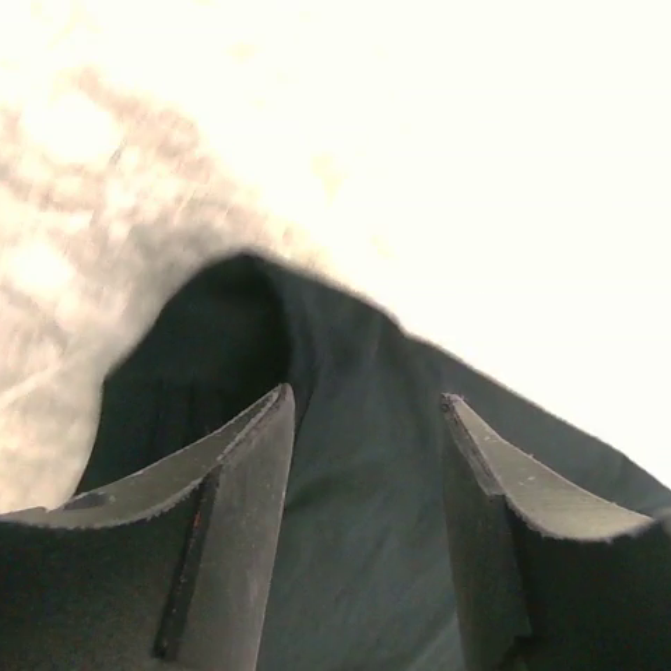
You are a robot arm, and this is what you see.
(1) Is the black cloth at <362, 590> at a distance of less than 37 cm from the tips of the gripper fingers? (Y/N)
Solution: Y.
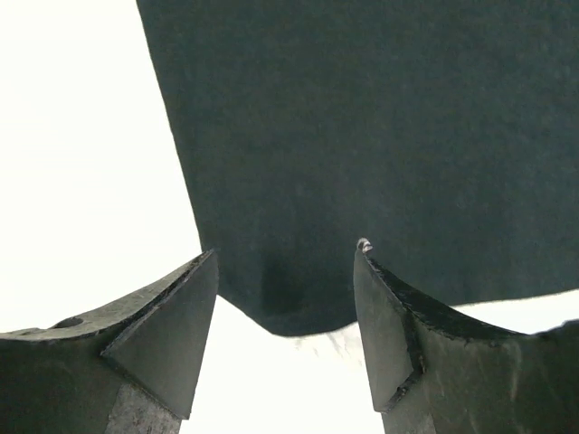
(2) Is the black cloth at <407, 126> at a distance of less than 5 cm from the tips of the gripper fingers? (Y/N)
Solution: N.
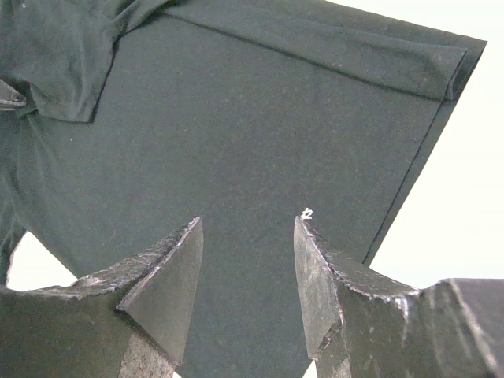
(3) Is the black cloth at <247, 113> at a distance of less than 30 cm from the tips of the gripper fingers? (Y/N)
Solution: Y.
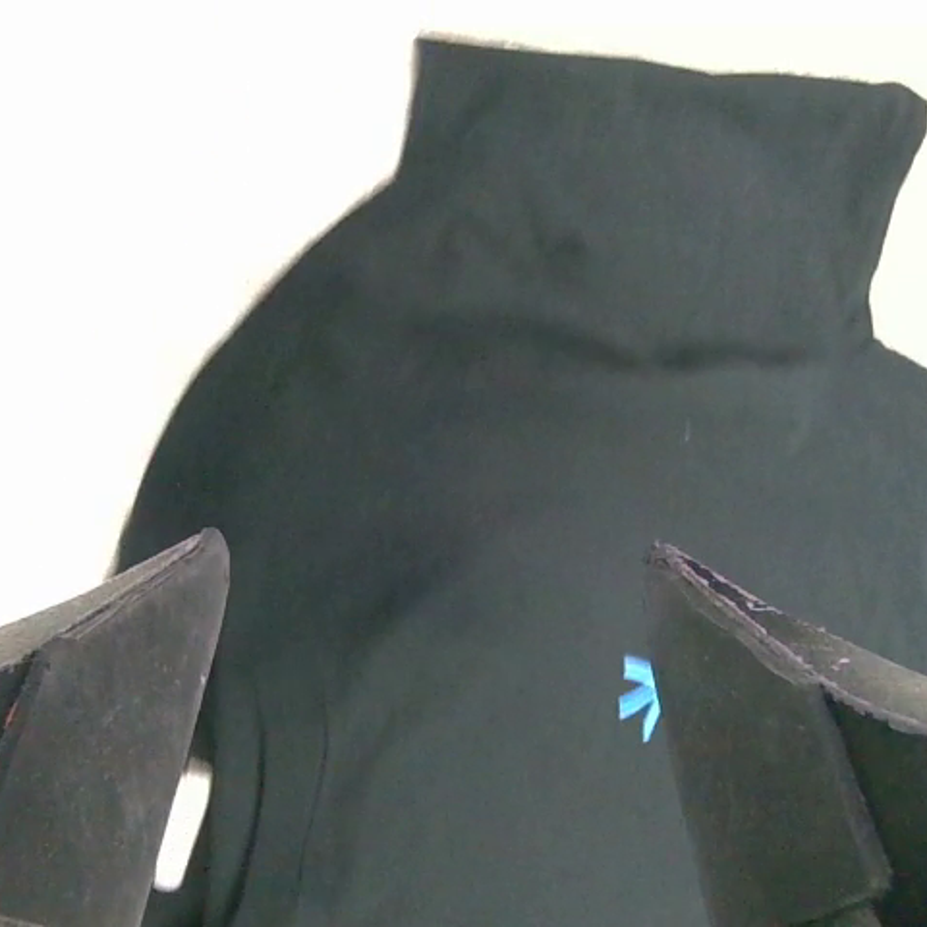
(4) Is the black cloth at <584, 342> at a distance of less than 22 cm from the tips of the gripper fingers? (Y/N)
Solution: Y.
